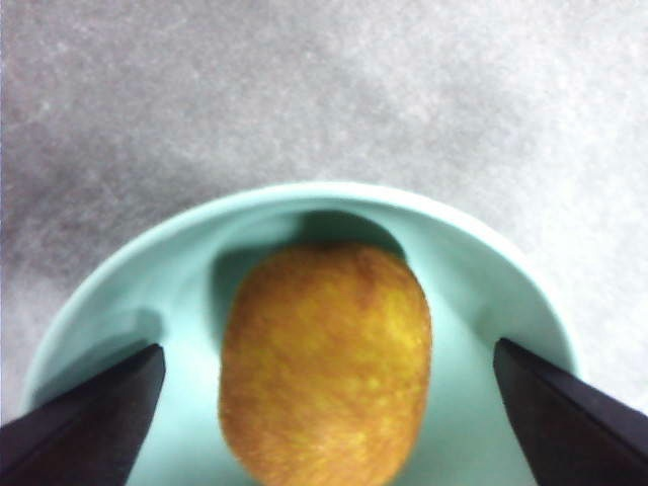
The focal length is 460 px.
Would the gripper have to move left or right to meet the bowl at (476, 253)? right
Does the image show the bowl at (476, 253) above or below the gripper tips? Above.
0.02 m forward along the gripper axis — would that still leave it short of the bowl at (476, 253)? No.
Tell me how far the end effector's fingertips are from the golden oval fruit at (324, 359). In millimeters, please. 12
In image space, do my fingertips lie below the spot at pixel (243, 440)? No.
